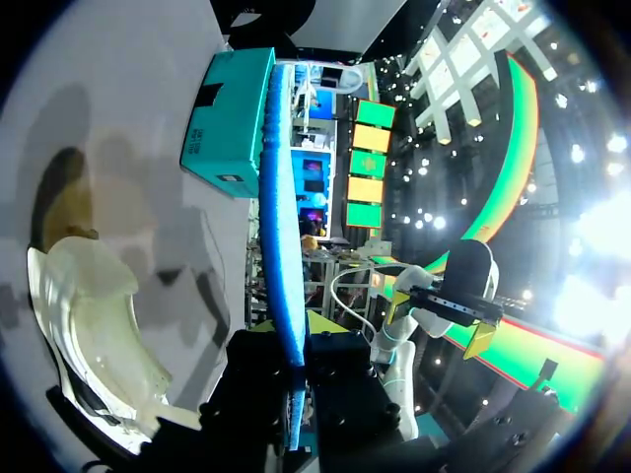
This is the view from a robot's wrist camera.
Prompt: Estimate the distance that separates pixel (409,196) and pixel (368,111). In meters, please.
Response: approximately 2.915 meters

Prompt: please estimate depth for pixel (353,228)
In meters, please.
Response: approximately 6.846 meters

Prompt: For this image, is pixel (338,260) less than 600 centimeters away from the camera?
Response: yes

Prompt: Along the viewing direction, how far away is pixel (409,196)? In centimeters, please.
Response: approximately 585.7 centimeters

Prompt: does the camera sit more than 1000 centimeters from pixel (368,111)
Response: no

